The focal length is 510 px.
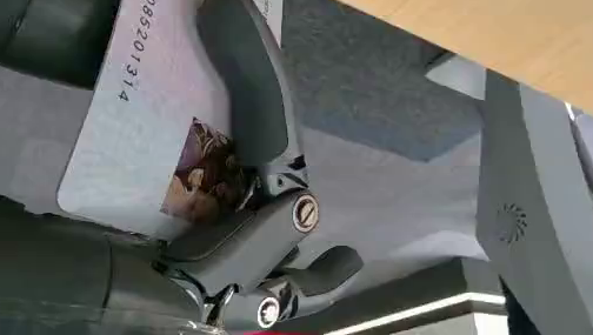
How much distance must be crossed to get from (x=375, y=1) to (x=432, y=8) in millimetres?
29

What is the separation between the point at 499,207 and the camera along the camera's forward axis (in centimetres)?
120.8

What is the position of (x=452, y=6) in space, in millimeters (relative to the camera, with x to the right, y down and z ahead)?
(74, -77, 239)

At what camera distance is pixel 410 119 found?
1.70 metres

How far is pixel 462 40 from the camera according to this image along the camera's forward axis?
0.26m

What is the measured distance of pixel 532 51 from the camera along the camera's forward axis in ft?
0.90

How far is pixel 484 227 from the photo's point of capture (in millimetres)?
1234

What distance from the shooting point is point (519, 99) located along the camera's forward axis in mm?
1217

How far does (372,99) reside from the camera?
5.154 ft

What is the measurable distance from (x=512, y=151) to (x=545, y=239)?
218mm

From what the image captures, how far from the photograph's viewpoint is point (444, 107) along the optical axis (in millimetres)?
1638

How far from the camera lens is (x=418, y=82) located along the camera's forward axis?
1510 mm

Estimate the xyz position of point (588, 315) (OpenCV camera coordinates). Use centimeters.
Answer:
(54.8, 27.7, 99.8)

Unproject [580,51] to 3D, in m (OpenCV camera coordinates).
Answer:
(0.153, -0.063, 0.276)
